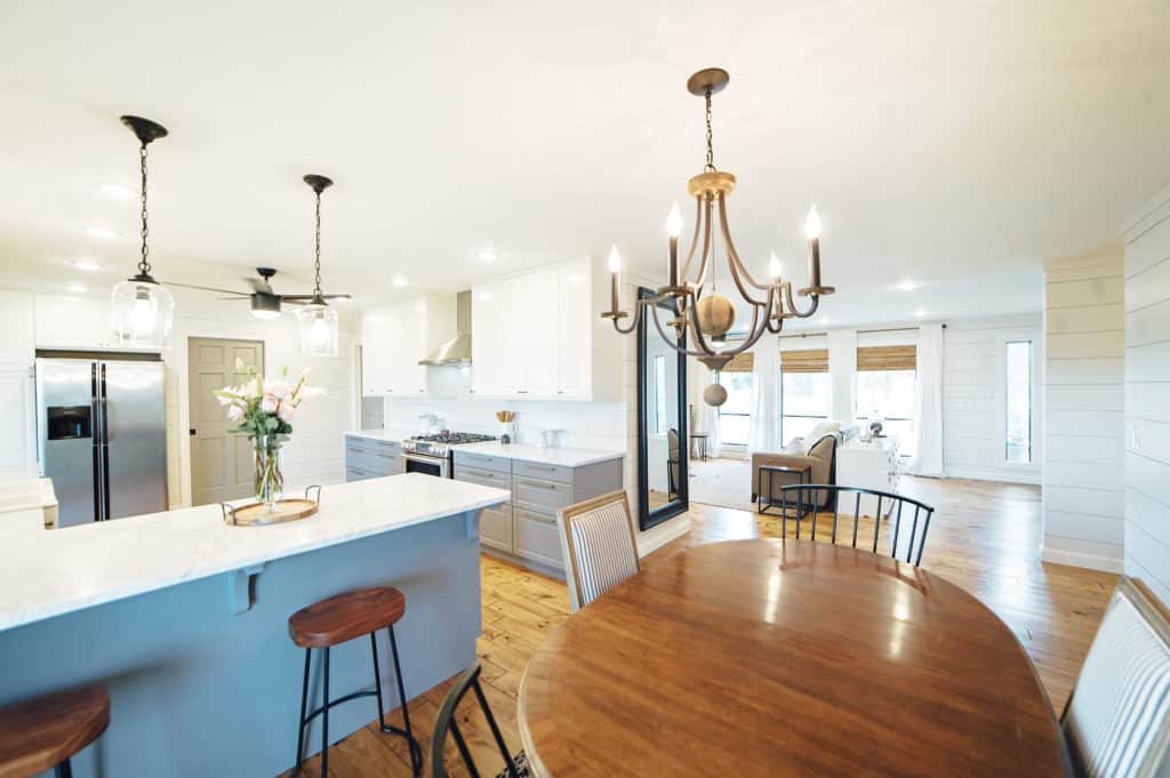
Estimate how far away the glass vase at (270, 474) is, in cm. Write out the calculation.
Edge pixels: (267, 435), (270, 512)
Physical size ≈ 31.7 cm
Size in pixels = √((270 - 267)² + (512 - 435)²) = 77 px
Focal length ≈ 470 px
Distance from the camera = focal length × physical size / size in pixels = 470 × 31.7 / 77 = 193.5 cm
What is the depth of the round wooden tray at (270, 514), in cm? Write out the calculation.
Edge pixels: (223, 515), (318, 507)
Physical size ≈ 38.4 cm
Size in pixels = √((318 - 223)² + (515 - 507)²) = 95 px
Distance from the camera = focal length × physical size / size in pixels = 470 × 38.4 / 95 = 190.0 cm
